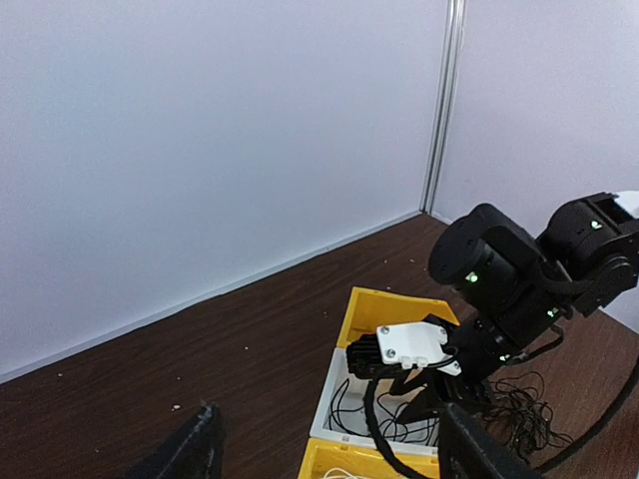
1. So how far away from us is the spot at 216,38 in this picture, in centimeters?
39.8
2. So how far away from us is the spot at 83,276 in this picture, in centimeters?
42.0
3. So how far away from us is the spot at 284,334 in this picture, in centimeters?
50.6
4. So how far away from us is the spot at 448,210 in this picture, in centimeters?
89.6
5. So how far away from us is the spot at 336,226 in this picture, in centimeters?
74.3
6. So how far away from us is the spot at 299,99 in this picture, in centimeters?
53.7
